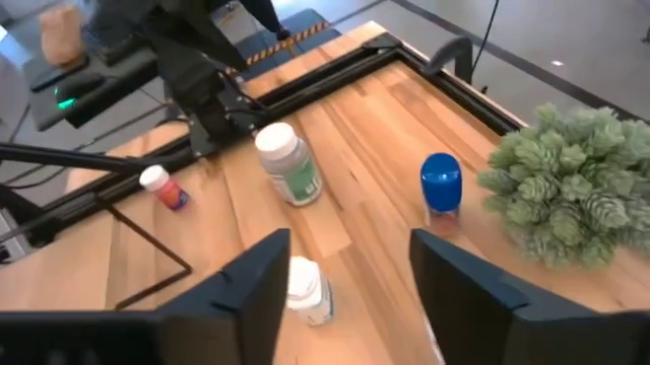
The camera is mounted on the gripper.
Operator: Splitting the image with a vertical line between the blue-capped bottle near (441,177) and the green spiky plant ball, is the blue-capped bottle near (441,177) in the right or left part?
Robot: left
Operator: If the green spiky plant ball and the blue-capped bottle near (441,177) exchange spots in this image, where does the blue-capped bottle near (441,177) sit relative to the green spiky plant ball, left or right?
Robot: right
